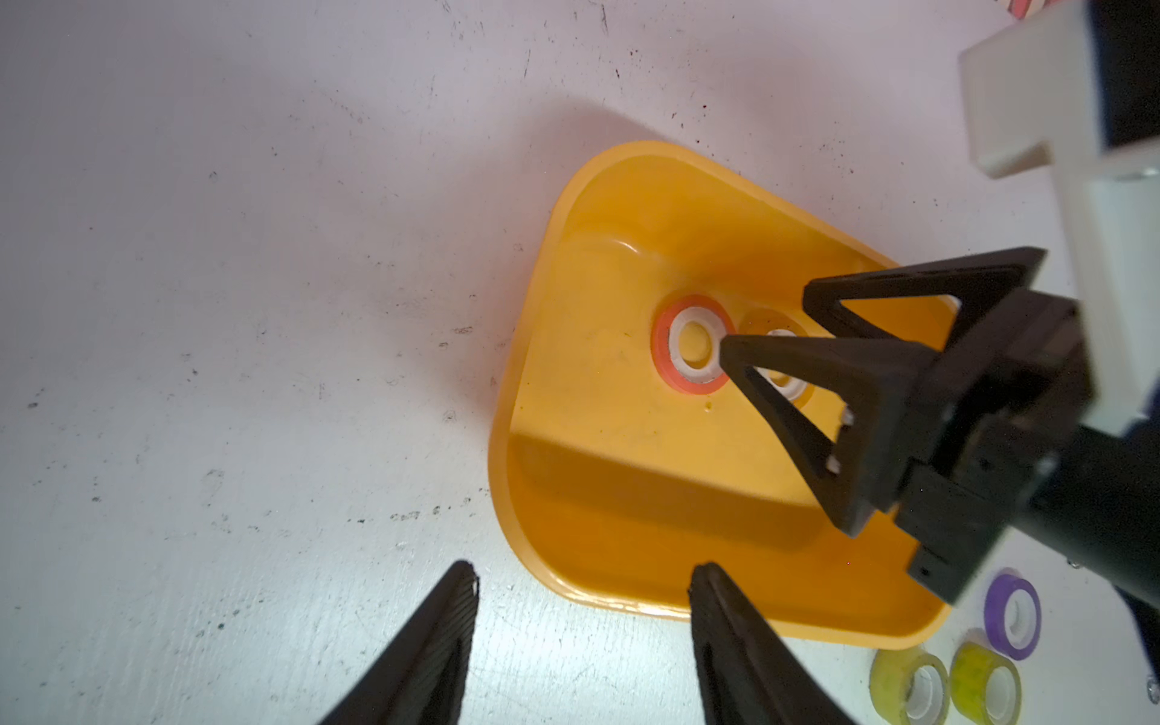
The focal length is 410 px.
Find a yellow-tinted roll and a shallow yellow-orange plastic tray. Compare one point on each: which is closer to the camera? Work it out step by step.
Yellow-tinted roll: pixel (908, 675), depth: about 25.2 cm
Shallow yellow-orange plastic tray: pixel (646, 479), depth: about 21.9 cm
Comparison: 21.9 < 25.2
Answer: shallow yellow-orange plastic tray
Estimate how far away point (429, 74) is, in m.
0.196
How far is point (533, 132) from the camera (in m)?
0.211
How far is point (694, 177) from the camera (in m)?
0.168
